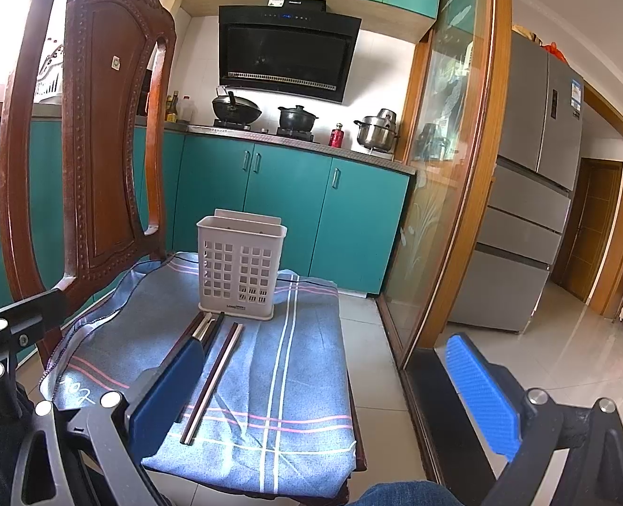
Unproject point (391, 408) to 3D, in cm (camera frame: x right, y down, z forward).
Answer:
(27.5, 54.5, 89.1)

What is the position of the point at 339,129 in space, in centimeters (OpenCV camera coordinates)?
(17.6, -81.8, 179.7)

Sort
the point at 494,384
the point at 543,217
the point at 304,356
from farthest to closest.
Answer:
1. the point at 543,217
2. the point at 304,356
3. the point at 494,384

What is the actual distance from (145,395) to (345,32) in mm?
1883

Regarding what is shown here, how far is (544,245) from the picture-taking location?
1.35m

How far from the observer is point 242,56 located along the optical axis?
1.56 meters

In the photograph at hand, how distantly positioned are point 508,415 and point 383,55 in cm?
225.7

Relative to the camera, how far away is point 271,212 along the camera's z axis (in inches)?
60.67

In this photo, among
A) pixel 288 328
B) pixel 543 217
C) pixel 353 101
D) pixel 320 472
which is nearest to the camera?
pixel 320 472

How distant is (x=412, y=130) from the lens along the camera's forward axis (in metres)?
1.64

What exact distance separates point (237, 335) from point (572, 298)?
13.342 feet

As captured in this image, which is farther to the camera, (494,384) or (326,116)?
(326,116)

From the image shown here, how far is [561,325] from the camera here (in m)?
1.75

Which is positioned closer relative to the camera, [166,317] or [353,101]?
[166,317]

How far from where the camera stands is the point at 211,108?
1.82 m

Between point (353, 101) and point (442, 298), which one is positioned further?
point (353, 101)

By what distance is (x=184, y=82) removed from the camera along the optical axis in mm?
1757

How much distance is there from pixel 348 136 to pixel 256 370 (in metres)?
1.81

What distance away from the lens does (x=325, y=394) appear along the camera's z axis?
1.068 ft

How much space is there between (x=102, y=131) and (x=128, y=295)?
0.29 metres

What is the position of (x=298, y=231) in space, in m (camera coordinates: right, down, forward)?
(-0.073, -0.113, 1.567)

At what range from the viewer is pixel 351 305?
1.58m

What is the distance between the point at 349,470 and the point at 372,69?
218.2 cm
